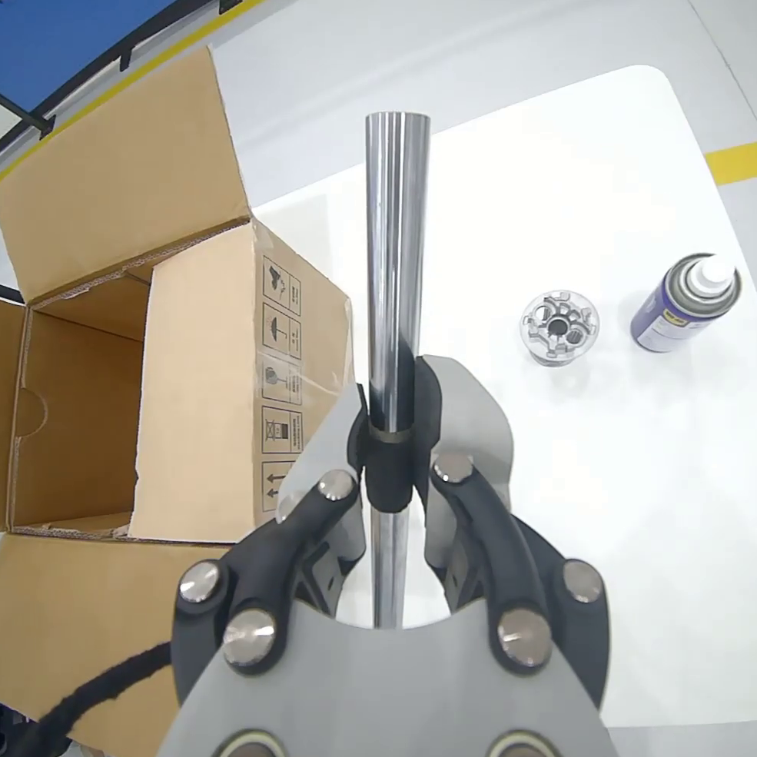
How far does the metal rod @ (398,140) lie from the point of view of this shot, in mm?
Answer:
85 mm
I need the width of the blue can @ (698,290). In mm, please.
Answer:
41 mm
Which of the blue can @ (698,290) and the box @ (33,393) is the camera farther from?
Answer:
the box
